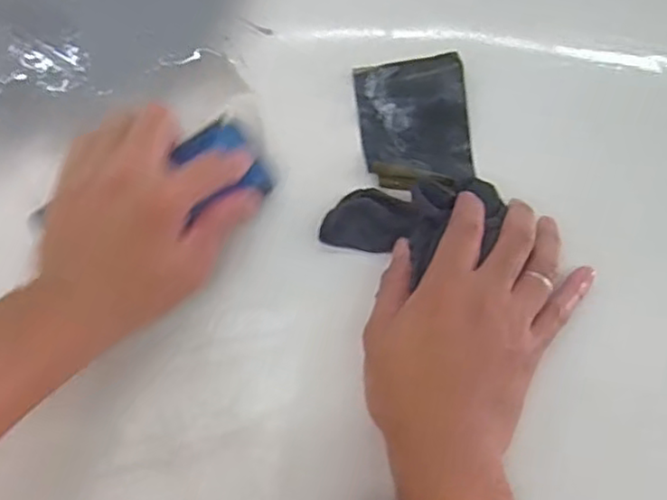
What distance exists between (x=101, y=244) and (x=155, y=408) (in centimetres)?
10.6

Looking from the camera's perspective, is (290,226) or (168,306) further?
(290,226)

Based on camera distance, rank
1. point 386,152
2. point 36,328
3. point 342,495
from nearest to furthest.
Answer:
point 36,328 < point 342,495 < point 386,152

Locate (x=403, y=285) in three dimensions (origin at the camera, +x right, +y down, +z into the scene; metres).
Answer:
(0.040, 0.021, 0.386)

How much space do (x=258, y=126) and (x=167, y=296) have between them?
0.143 meters

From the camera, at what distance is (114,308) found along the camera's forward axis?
1.168ft

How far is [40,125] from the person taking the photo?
1.556 ft

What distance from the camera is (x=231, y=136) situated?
1.433ft

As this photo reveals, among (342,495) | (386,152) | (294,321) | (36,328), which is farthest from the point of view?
(386,152)

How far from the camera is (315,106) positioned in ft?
1.544

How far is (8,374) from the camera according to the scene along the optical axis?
0.315 metres

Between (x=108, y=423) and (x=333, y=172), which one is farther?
(x=333, y=172)

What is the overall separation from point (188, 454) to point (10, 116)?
0.273 m

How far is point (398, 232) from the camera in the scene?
16.35 inches

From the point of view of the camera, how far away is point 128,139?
1.231 feet

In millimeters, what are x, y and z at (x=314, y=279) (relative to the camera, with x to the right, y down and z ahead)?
(-12, 18, 415)

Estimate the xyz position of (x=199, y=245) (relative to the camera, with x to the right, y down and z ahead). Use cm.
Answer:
(-7.8, -0.3, 39.3)

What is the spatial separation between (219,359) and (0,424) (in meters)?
0.126

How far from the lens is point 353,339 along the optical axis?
0.402 metres

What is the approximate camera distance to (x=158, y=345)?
1.318 feet

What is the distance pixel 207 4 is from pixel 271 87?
111 mm

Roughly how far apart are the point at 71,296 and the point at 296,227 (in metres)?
0.142
